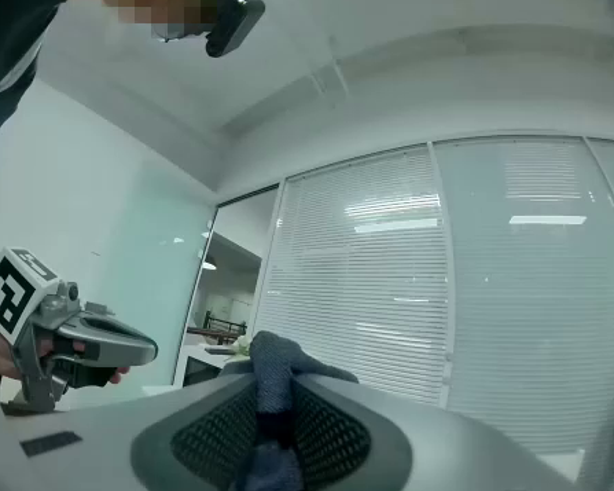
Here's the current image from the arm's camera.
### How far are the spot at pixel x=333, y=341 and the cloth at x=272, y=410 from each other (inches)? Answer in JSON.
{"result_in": 39.7}

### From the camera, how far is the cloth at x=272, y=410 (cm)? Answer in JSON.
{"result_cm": 8.2}

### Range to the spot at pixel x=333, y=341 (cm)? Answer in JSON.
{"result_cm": 99.0}

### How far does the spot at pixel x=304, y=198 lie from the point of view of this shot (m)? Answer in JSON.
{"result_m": 1.581}

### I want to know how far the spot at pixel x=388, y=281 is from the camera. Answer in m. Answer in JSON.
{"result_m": 1.007}

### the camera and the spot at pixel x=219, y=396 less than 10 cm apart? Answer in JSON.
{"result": true}

